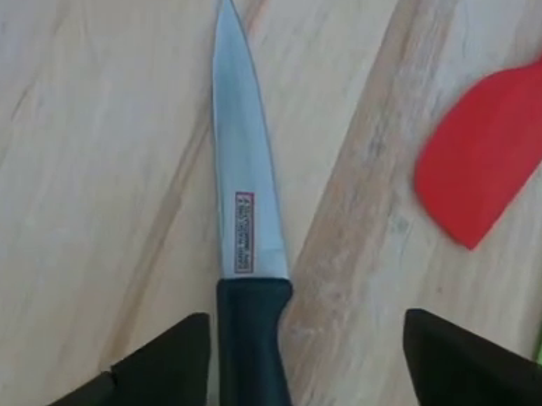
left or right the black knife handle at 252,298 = left
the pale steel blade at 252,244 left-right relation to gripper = left
